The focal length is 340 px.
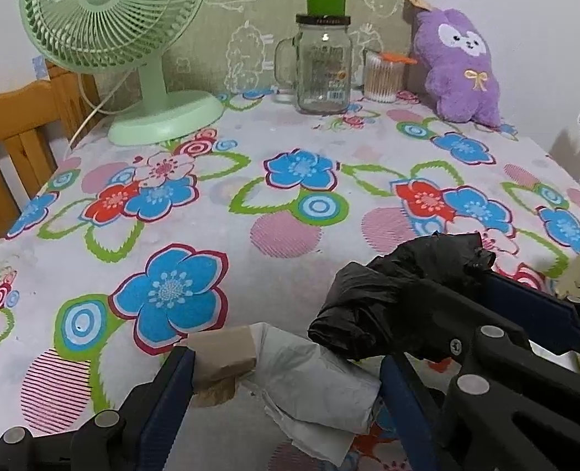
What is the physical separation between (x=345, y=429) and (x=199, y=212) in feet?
0.723

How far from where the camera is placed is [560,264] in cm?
22.7

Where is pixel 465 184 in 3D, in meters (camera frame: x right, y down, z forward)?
(0.180, -0.055, 0.314)

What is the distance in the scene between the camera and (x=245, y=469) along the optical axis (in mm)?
131

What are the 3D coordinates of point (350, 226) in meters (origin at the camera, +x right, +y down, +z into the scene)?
(0.047, -0.008, 0.263)

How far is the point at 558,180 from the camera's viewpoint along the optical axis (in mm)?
341

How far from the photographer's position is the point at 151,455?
0.209 ft

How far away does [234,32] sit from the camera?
481 millimetres

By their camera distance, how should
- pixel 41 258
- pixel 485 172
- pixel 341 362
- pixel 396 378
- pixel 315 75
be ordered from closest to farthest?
pixel 396 378 < pixel 341 362 < pixel 41 258 < pixel 485 172 < pixel 315 75

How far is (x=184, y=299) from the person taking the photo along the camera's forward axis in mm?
210

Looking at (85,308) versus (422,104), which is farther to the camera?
(422,104)

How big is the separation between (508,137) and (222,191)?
1.408 feet

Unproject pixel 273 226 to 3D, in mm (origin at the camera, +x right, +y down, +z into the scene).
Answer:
(-13, -7, 264)

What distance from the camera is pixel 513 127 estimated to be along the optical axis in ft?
1.531

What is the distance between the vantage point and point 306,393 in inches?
4.26

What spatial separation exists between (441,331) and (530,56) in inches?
29.13

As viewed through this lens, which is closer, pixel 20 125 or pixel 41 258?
pixel 41 258

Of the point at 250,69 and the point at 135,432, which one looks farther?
the point at 250,69

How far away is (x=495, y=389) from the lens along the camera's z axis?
5.3 cm

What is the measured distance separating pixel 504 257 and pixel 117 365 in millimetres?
287

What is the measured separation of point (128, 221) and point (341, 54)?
1.071 feet

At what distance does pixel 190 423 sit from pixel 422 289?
12.9 centimetres

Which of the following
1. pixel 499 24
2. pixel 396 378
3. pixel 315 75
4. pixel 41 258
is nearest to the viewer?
pixel 396 378
